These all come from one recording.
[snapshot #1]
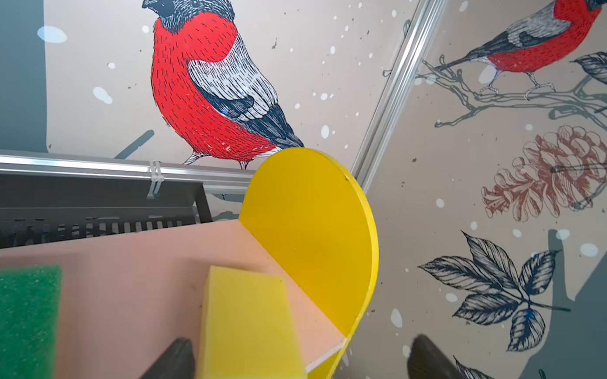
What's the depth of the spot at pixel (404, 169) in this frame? roughly 0.640 m
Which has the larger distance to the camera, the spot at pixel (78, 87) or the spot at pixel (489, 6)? the spot at pixel (489, 6)
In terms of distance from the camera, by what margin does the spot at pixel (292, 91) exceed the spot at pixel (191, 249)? roughly 0.218 m
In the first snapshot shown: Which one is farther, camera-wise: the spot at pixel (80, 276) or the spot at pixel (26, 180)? the spot at pixel (26, 180)
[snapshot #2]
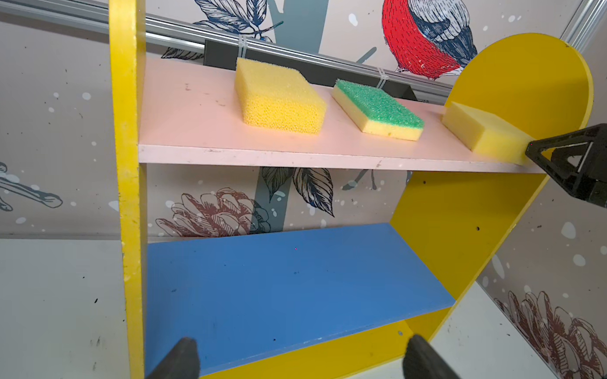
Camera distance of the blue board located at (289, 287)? roughly 0.464 m
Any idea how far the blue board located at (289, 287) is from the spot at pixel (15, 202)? roughly 0.566 m
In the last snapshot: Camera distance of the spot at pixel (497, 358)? roughly 0.642 m
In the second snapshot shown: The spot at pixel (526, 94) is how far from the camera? roughly 0.428 m
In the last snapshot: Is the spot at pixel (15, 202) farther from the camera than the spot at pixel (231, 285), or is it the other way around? the spot at pixel (15, 202)
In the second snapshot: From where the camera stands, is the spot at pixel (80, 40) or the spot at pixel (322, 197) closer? the spot at pixel (80, 40)
